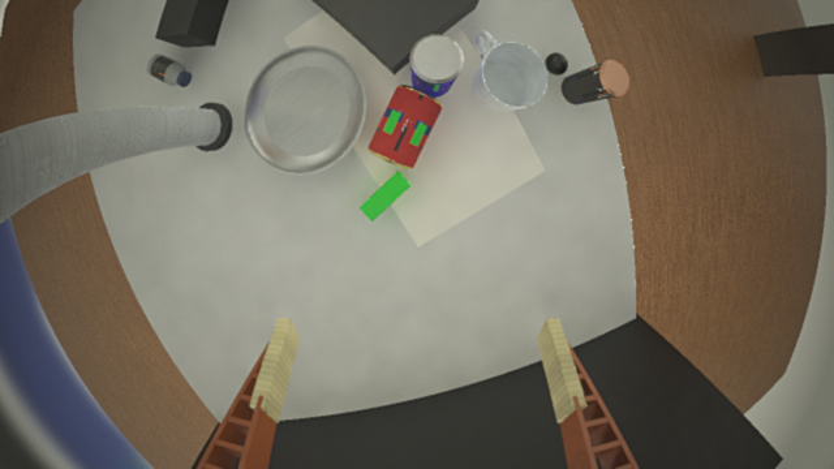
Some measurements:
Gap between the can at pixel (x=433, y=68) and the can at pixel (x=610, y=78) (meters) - 0.19 m
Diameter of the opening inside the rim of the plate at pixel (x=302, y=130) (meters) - 0.20 m
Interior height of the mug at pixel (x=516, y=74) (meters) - 0.09 m
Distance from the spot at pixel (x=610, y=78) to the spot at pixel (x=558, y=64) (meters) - 0.11 m
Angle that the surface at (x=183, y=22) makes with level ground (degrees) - 1 degree
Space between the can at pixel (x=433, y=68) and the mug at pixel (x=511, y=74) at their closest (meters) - 0.03 m
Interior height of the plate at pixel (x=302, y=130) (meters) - 0.02 m
